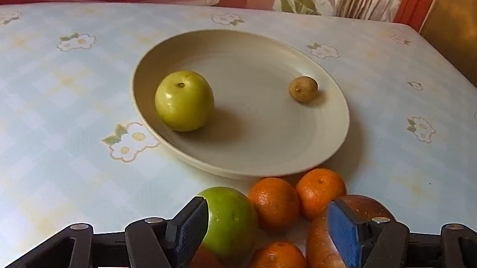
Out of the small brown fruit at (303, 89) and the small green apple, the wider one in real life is the small green apple.
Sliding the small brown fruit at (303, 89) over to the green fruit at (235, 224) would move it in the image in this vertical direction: down.
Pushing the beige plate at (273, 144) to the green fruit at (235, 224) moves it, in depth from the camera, closer
